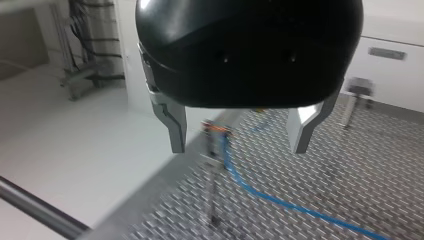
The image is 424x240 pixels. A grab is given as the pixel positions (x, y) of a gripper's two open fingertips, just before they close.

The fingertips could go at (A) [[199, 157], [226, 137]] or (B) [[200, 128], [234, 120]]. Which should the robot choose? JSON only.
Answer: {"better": "A", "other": "misses"}

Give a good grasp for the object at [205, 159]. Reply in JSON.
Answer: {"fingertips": [[195, 151], [233, 141]]}

